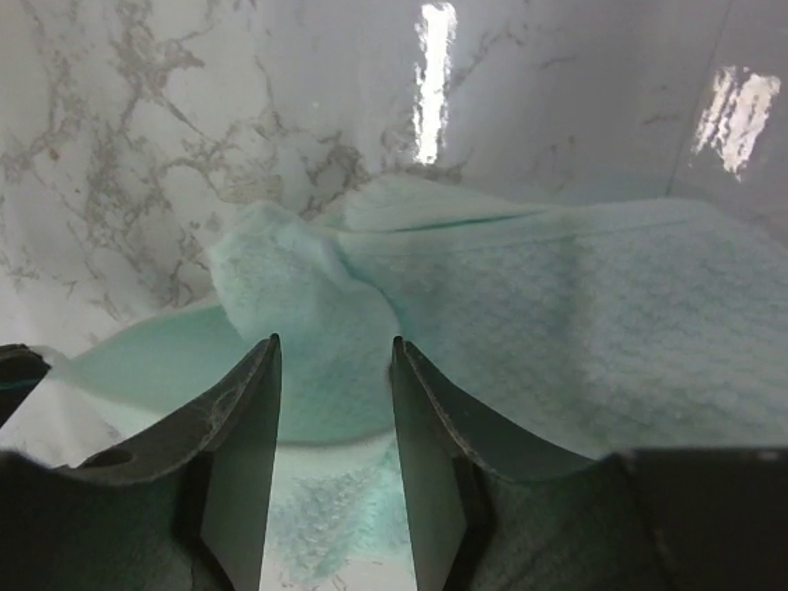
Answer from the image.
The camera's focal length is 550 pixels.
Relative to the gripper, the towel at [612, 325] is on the right.
